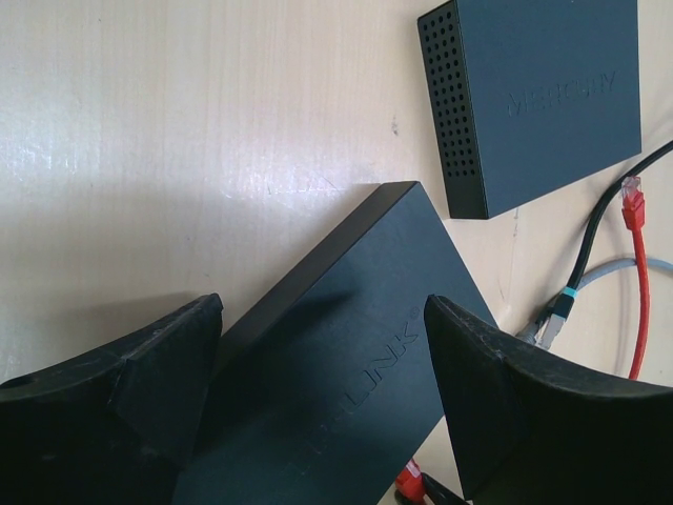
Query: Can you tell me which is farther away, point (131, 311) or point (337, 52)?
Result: point (337, 52)
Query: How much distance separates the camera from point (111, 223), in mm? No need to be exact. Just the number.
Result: 135
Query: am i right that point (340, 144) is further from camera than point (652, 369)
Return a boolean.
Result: false
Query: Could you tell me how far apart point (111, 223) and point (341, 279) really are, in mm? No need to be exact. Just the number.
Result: 79
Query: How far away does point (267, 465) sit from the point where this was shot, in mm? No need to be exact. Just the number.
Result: 143
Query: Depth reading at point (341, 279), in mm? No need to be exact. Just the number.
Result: 148
